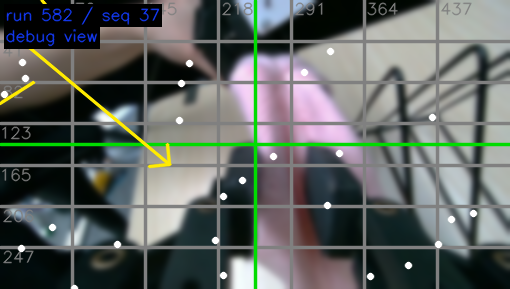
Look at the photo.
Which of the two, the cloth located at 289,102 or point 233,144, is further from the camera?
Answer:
point 233,144
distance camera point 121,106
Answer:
135.7 centimeters
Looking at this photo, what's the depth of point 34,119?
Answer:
110.0 centimeters
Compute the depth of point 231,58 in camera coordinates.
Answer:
22.0 centimeters
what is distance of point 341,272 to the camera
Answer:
11.1 centimeters
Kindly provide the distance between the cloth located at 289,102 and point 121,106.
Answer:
142.7 centimeters
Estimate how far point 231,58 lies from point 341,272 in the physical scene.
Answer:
17.7 centimeters
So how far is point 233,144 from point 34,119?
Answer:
117.6 centimeters
